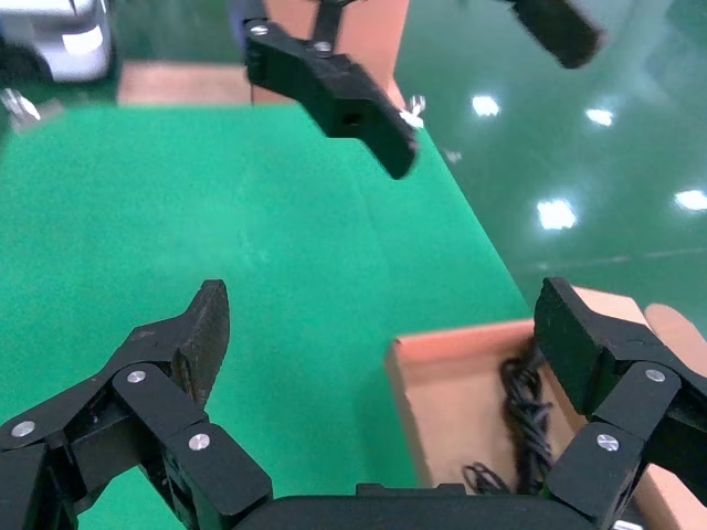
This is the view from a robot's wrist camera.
- The point at (123, 319): how much farther than the point at (667, 507)? (Unit: centimetres) Roughly is fine. Don't use digits.
- ten centimetres
- The point at (178, 40): how much farther than the point at (42, 269)? (Unit: centimetres) Roughly is fine. Don't use digits.
- one hundred seventy-five centimetres
- The point at (291, 239): how much farther than the point at (460, 360)? (Unit: centimetres) Roughly is fine. Don't use digits.
- eight centimetres
